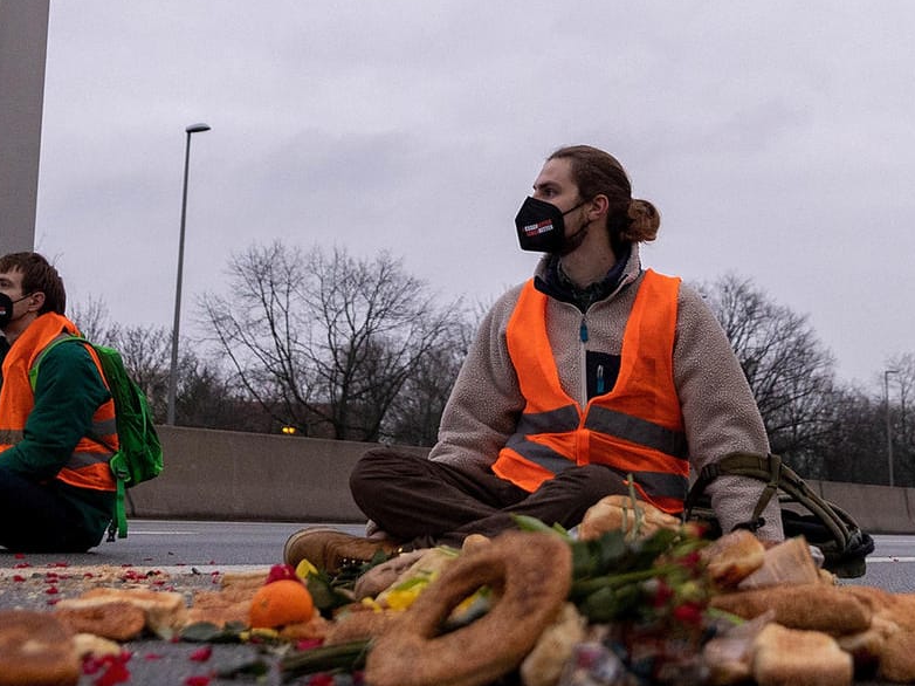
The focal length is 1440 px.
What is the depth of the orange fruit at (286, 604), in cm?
280.1
